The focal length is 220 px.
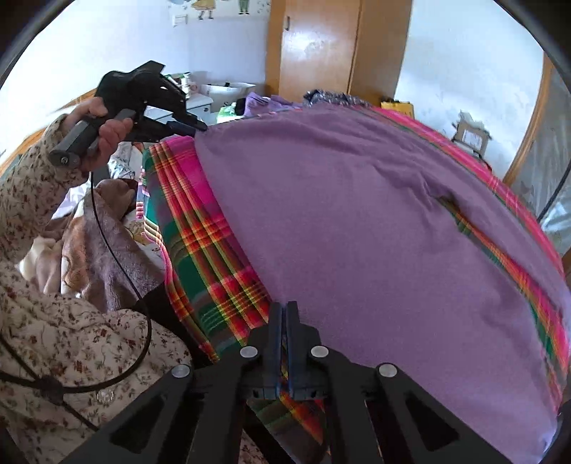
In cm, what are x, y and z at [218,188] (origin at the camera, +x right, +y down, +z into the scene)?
(-6.3, -6.1, 20.3)

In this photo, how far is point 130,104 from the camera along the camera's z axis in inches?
6.93

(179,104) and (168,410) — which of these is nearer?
(168,410)

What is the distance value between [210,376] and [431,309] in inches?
5.89

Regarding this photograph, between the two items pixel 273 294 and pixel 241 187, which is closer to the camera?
pixel 273 294

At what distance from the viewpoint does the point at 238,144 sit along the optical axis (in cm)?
25.4

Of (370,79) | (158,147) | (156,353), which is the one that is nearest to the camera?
(156,353)

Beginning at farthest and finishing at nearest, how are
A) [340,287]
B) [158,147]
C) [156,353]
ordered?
[158,147]
[156,353]
[340,287]

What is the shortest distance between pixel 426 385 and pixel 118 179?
35.23 inches

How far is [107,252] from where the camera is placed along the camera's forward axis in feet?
1.34

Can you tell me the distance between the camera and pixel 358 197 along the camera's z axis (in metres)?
0.20

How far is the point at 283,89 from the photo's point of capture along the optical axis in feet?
3.43

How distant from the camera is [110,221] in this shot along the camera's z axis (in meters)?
0.45

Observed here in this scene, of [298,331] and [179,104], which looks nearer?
[298,331]

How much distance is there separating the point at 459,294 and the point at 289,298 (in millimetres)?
145

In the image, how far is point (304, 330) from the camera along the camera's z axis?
9.2 centimetres

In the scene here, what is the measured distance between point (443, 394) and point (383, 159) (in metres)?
0.27

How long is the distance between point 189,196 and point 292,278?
13.6cm

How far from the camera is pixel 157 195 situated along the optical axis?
0.20 meters

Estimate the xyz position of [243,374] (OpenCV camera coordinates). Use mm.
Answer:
(-14, 44, 67)

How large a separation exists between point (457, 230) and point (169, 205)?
12.00 inches

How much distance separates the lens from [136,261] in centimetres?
40.9

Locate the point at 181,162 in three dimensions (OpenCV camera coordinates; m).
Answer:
(-0.131, -0.113, 0.243)
